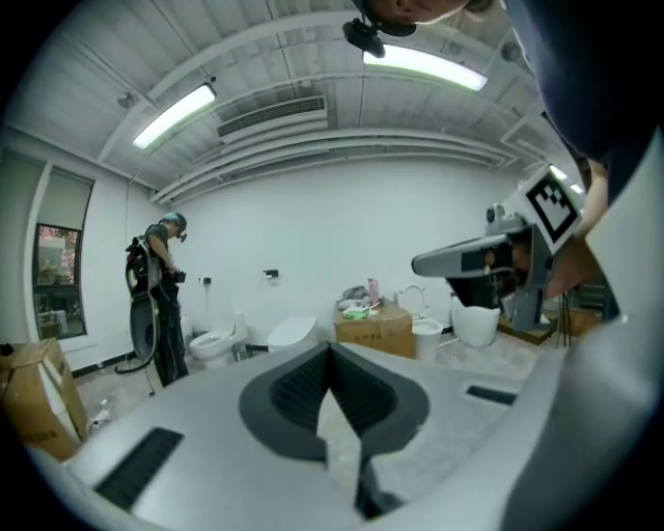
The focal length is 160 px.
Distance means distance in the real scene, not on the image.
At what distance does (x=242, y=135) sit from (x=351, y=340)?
2325 millimetres

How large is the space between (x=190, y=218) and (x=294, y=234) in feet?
6.294

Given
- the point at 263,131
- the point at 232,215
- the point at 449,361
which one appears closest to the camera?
the point at 449,361

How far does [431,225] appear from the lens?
179.7 cm

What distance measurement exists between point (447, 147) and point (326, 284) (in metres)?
2.461

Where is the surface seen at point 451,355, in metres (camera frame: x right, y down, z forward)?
(1.264, 0.926, 1.259)

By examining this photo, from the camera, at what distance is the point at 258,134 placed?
1.382 m

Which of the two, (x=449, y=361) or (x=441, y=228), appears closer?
(x=449, y=361)

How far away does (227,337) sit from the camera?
1.422m

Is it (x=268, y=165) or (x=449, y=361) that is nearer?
(x=449, y=361)

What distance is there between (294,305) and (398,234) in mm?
1560

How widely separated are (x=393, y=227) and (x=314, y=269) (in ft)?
3.605

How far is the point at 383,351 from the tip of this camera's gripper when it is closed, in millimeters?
1111

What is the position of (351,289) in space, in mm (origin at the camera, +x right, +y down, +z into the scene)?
(243, 273, 1789)

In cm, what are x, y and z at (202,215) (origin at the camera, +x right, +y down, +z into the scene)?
(-201.5, -81.3, 201.8)

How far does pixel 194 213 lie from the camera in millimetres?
2032

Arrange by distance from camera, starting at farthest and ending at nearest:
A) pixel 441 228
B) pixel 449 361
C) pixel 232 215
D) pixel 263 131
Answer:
pixel 232 215 → pixel 441 228 → pixel 263 131 → pixel 449 361

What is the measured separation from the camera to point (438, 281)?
1754 mm

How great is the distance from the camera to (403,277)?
1.803 m

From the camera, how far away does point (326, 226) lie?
1.885 meters

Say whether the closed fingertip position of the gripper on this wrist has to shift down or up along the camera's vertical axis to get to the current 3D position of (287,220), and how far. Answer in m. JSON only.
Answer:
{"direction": "up", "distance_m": 0.643}

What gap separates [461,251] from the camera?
0.130m

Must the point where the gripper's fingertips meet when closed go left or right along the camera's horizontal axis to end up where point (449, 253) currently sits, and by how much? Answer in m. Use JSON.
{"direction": "right", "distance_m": 0.115}

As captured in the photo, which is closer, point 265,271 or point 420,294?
point 420,294

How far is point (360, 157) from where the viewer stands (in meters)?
1.783

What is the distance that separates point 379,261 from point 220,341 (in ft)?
6.402

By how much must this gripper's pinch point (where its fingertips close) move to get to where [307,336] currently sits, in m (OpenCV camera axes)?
(-0.214, 0.590, 1.246)
